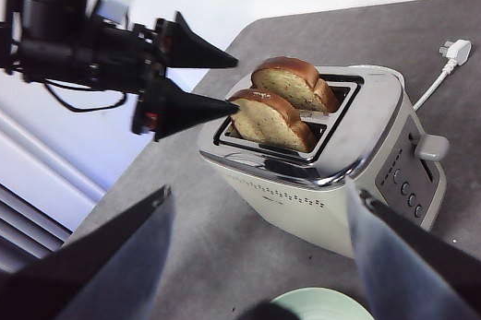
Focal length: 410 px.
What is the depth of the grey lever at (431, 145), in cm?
42.6
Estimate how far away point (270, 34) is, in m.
1.054
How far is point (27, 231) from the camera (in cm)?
142.3
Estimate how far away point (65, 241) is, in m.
1.512
